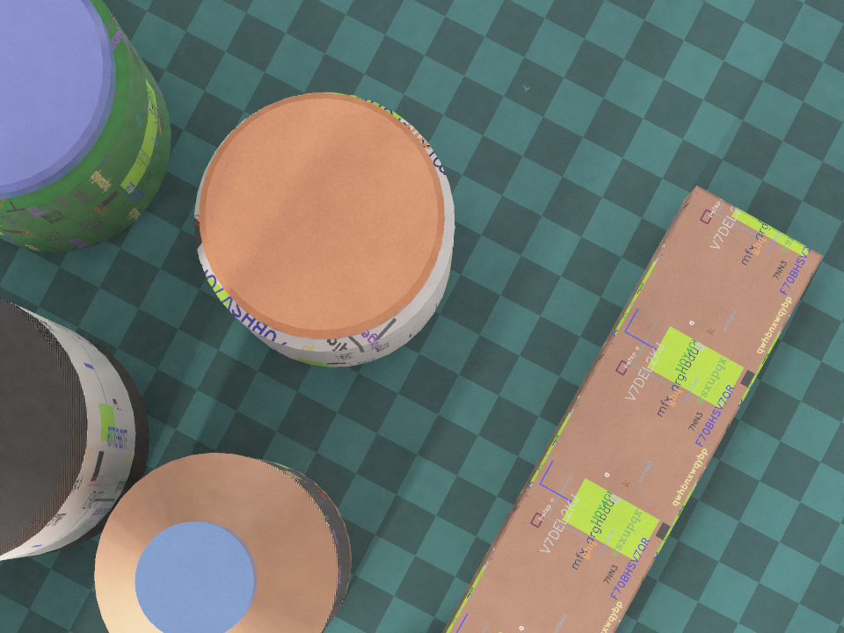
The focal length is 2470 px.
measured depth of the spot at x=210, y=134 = 832 mm
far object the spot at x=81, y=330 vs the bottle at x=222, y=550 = the spot at x=81, y=330
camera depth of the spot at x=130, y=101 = 716 mm
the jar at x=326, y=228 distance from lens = 714 mm
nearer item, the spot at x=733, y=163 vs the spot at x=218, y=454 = the spot at x=218, y=454
